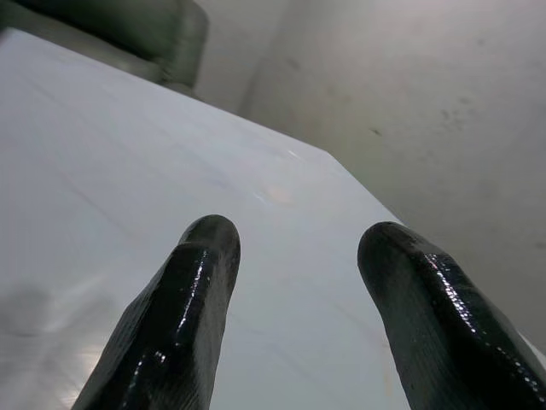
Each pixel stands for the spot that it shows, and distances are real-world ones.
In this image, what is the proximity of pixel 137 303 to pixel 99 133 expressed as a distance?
0.378 metres

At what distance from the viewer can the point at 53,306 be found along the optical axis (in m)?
0.185

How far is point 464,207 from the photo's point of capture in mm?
861

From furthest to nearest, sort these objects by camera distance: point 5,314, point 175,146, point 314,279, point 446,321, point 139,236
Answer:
1. point 175,146
2. point 314,279
3. point 139,236
4. point 5,314
5. point 446,321

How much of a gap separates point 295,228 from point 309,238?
21mm

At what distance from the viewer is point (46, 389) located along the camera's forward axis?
0.152 meters

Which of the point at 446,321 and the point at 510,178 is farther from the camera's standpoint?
the point at 510,178

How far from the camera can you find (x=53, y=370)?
0.160 meters

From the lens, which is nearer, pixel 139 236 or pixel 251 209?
pixel 139 236

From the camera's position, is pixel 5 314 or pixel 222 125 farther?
pixel 222 125

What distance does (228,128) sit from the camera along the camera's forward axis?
0.674 m

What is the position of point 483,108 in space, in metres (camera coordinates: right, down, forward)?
(0.532, -0.247, 0.856)

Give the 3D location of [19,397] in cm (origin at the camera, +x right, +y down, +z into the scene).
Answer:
(-10.9, 8.2, 14.5)

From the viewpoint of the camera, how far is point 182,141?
0.491 m

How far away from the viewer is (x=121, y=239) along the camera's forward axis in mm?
257

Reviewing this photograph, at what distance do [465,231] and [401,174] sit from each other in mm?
224

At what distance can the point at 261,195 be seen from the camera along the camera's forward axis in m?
0.468

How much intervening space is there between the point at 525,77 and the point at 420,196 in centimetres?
37.4

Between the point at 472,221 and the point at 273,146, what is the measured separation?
0.541 meters

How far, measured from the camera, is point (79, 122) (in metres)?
0.384

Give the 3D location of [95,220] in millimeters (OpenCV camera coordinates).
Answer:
(-137, 11, 259)

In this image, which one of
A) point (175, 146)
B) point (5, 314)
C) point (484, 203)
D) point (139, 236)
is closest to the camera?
point (5, 314)

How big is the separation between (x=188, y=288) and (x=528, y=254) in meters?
0.976
